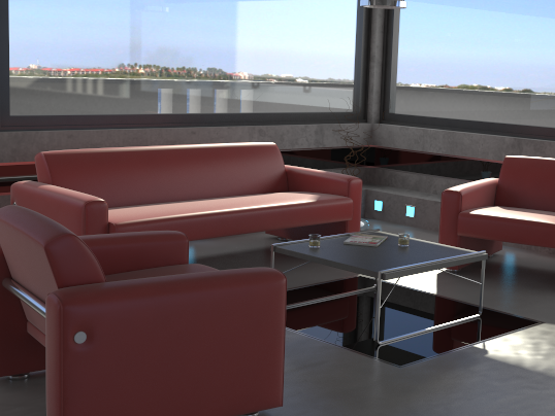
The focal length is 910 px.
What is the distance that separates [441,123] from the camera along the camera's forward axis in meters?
9.42

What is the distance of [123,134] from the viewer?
7.91 m

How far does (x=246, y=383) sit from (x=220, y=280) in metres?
0.48

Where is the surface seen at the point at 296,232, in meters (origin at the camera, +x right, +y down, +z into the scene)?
(0.17, 0.21, 8.03)

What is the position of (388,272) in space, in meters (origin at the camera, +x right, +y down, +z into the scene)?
(0.64, 0.37, 5.21)

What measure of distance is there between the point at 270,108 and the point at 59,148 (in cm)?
241

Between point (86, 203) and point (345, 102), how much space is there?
452cm

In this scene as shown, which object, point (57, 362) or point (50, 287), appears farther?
point (50, 287)

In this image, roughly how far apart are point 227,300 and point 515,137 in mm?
5467

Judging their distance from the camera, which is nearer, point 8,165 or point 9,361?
point 9,361

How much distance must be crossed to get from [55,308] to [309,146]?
602 centimetres

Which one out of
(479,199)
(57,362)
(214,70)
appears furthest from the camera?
(214,70)

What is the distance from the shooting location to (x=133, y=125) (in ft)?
26.4

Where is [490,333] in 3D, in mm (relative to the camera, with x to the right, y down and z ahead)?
(1305, 769, 5539)

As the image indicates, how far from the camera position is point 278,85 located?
362 inches

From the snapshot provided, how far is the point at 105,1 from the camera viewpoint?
7.80 meters

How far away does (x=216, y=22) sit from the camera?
8.58m

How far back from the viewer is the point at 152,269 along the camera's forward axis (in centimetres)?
476

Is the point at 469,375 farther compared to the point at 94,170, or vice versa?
the point at 94,170

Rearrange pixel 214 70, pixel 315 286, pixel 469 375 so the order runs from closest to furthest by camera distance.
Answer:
pixel 469 375 → pixel 315 286 → pixel 214 70

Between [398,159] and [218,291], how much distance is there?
6093 mm

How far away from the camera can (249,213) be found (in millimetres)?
6735

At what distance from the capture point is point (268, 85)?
9.11 metres
